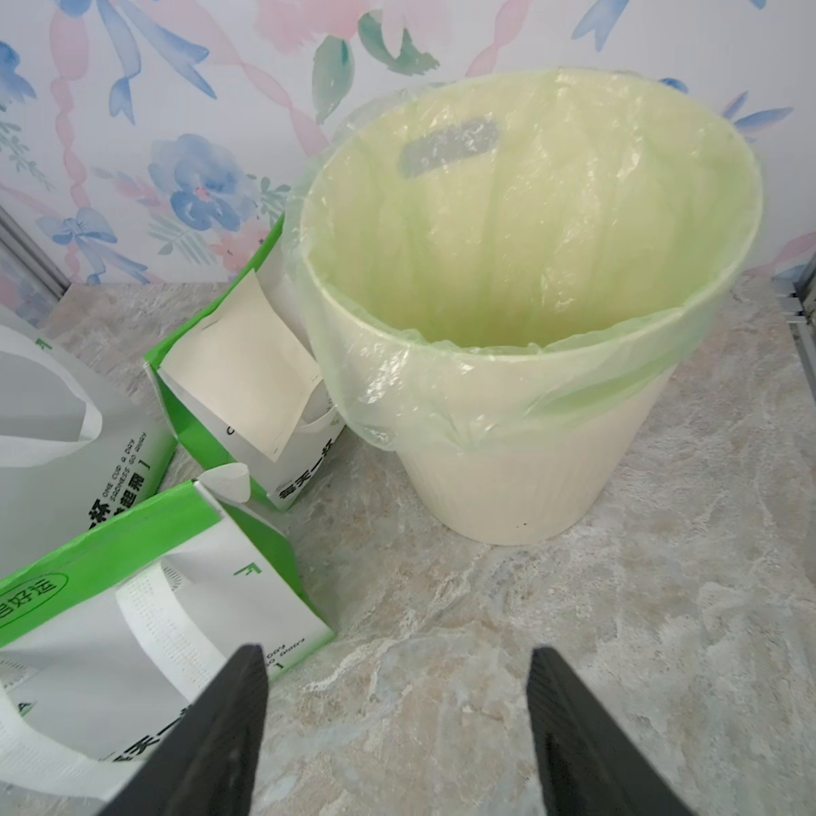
lateral move to align with the cream plastic bin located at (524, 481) = Right 8 cm.
fingertip centering move for the pale green liner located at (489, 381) = Right 3 cm, then up 1 cm.
side shift to align with the green-and-white paper bag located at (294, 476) = Left 12 cm.
the pale green liner distance along gripper axis = 12 cm.
axial distance tip to the green-and-white paper bag = 33 cm.
